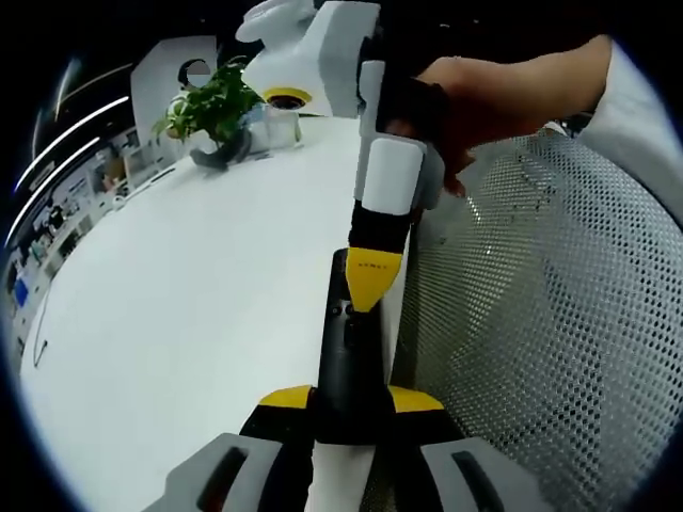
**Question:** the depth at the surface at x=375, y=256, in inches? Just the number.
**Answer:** 4.0

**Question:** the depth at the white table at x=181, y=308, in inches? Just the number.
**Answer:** 6.7

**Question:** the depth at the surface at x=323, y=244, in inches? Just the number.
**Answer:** 8.9

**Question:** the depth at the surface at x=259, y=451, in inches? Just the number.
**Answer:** 1.9

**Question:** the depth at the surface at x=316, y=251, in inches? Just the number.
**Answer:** 8.6

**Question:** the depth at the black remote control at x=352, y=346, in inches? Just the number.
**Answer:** 5.1

